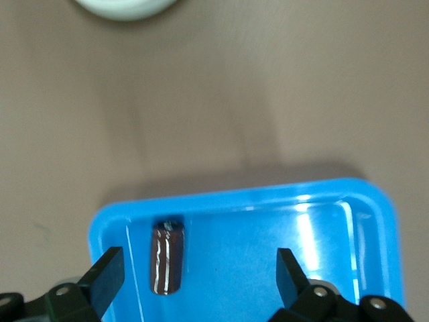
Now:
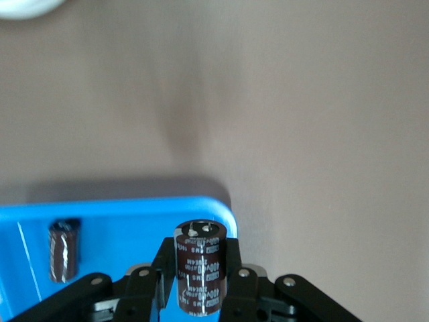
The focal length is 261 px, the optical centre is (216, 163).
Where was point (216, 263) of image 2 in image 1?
moved
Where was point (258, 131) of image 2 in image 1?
[404, 100]
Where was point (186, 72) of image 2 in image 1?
[311, 42]
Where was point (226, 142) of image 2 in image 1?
[363, 117]
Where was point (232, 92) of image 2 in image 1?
[367, 58]
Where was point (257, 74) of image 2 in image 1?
[397, 32]
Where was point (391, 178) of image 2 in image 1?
out of view
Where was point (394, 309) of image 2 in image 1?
out of view
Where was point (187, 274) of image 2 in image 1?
moved
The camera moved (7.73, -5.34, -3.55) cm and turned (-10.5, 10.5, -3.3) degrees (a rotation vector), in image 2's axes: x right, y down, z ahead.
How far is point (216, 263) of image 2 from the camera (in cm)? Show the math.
Match in image 1: it moved, so can't triangulate
Depth by eye ~ 14.2 cm
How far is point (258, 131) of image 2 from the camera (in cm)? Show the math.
Match in image 1: (404, 100)
Lens distortion: small
With the camera's turn undone = (404, 100) rotated by (10.5, -10.5, 3.3) degrees = (351, 66)
Parallax in x = 351 - 258 = 93 px
Pixels from centre = 351 - 216 = 135 px
Depth = (focal length * move right - pixels from centre * move ahead) / parallax = (261 * 7.73 - 135 * (-3.55)) / 93 = (2017.53 - (-479.25)) / 93 = 2496.78 / 93 = 26.8 cm
